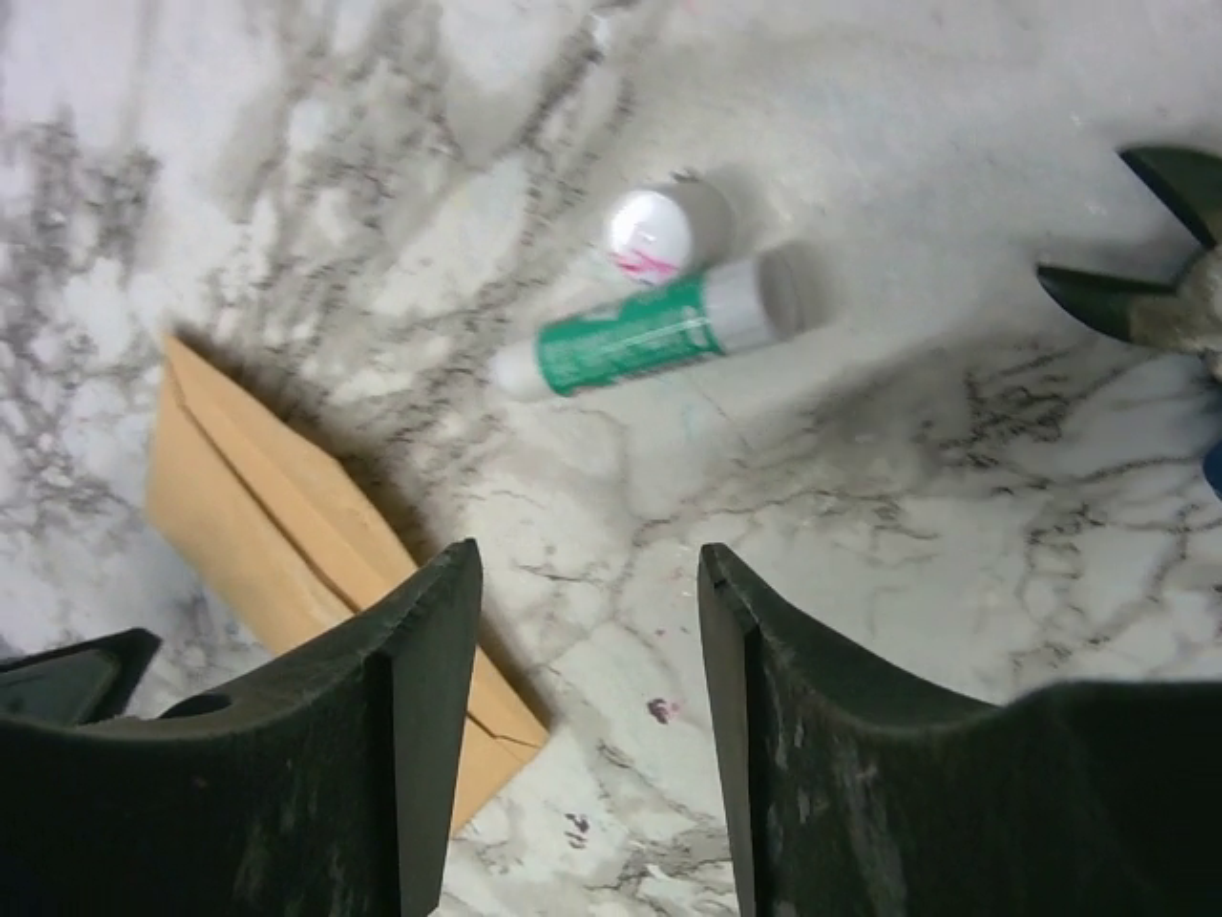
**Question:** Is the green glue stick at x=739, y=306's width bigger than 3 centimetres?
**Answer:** No.

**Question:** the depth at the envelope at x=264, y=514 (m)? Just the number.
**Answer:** 0.313

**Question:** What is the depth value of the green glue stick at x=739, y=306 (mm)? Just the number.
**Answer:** 151

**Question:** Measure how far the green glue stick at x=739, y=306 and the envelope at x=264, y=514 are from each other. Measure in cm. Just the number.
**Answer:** 24.3

